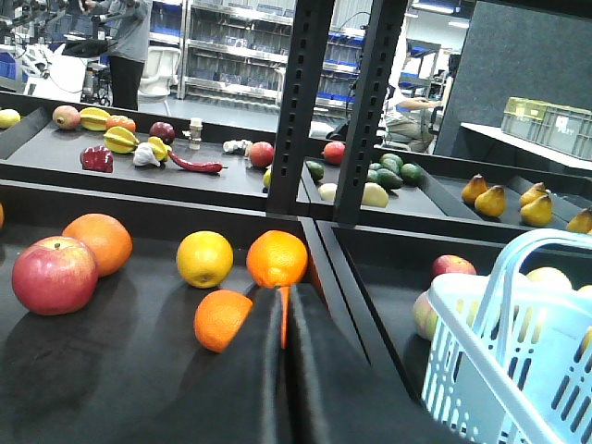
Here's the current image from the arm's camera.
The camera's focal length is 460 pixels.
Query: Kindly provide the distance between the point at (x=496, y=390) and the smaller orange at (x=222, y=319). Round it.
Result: About 29 cm.
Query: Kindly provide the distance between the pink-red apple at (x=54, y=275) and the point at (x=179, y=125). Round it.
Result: About 106 cm.
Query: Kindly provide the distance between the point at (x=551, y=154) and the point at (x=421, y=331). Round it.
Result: About 205 cm.
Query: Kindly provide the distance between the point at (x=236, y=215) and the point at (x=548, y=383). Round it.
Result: About 52 cm.
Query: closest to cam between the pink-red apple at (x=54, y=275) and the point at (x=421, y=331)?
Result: The nearer one is the pink-red apple at (x=54, y=275).
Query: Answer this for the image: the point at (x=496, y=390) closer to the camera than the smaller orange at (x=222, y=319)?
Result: yep
